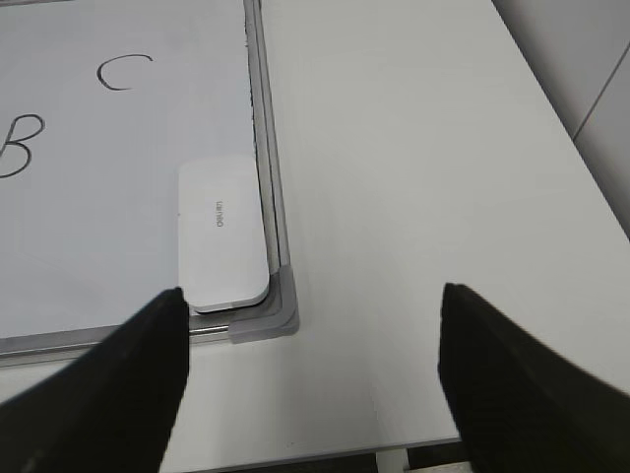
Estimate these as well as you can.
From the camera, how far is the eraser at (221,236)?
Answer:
36.2cm
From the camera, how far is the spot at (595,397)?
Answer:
7.2cm
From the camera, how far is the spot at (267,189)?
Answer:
41.0cm
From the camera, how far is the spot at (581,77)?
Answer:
45.1cm
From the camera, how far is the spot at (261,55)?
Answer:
52.5cm
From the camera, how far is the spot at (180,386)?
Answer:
11.3cm
